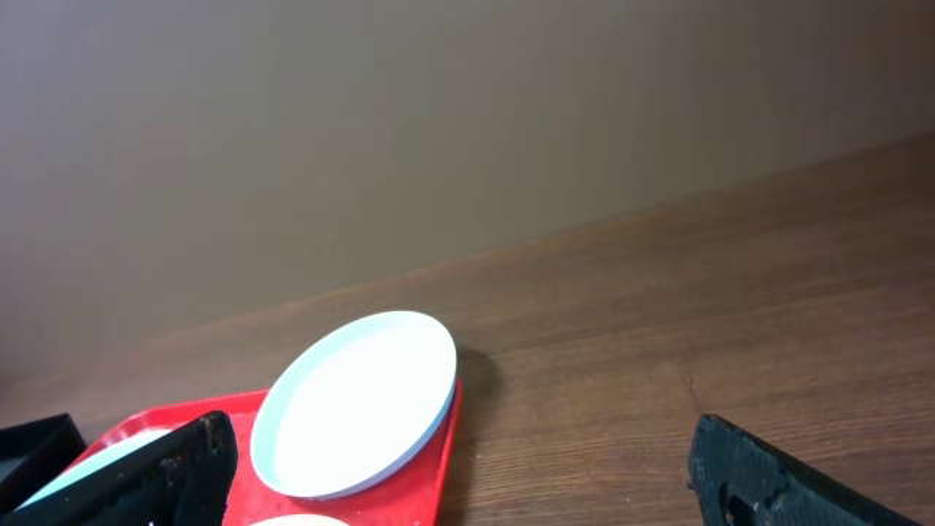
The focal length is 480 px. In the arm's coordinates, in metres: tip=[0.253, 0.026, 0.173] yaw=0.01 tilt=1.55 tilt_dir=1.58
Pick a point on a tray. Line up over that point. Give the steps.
Tray: pixel (401, 501)
Going straight down, the gripper lands: below the image
Gap right in the image ≈ -0.104 m
Gap up in the image ≈ 0.142 m
Image right, in the arm's axes = (cos(yaw), sin(yaw)) = (cos(0.01), sin(0.01)) = (1.000, 0.010)
Image up, in the arm's axes = (-sin(yaw), cos(yaw)) = (-0.010, 1.000)
Move = gap right × image right + gap up × image up = -0.104 × (1.000, 0.010) + 0.142 × (-0.010, 1.000) = (-0.105, 0.141) m
Goal = tip + move = (0.253, 0.026) + (-0.105, 0.141) = (0.148, 0.167) m
Distance to move = √((-0.105)² + 0.141²) = 0.176 m
Lined up before moving (within 0.02 m)? 0.176 ≥ 0.02, so no
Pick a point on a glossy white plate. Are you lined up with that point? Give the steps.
Glossy white plate: pixel (358, 399)
Going straight down, the gripper lands: below the image
Gap right in the image ≈ -0.155 m
Gap up in the image ≈ 0.252 m
Image right, in the arm's axes = (cos(yaw), sin(yaw)) = (cos(0.01), sin(0.01)) = (1.000, 0.010)
Image up, in the arm's axes = (-sin(yaw), cos(yaw)) = (-0.010, 1.000)
Move = gap right × image right + gap up × image up = -0.155 × (1.000, 0.010) + 0.252 × (-0.010, 1.000) = (-0.158, 0.250) m
Goal = tip + move = (0.253, 0.026) + (-0.158, 0.250) = (0.095, 0.276) m
Distance to move = √((-0.158)² + 0.250²) = 0.296 m
Lined up (within 0.02 m)? 0.296 ≥ 0.02, so no
